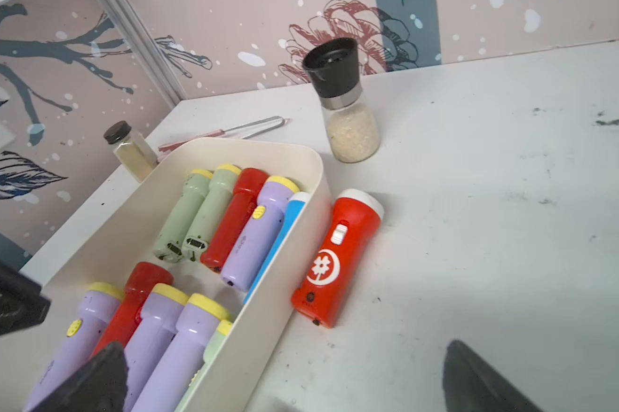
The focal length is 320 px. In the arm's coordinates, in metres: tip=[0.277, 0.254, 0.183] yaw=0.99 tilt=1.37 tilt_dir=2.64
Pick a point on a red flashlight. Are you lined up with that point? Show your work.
Red flashlight: at (317, 300)
Spot straight below the gripper: below the picture
Gap right in the picture ≈ -0.026 m
Gap up in the picture ≈ 0.102 m
Picture right, in the arm's axes = (cos(yaw), sin(yaw)) = (cos(0.99), sin(0.99)) = (0.549, 0.836)
Picture up, in the arm's axes = (-sin(yaw), cos(yaw)) = (-0.836, 0.549)
Move = gap right × picture right + gap up × picture up = -0.026 × (0.549, 0.836) + 0.102 × (-0.836, 0.549) = (-0.100, 0.034) m
Target = tip + move = (0.277, 0.254) + (-0.100, 0.034) = (0.177, 0.288) m
Length of the move = √((-0.100)² + 0.034²) = 0.106 m
Lined up (within 0.02 m)? 0.106 ≥ 0.02, so no
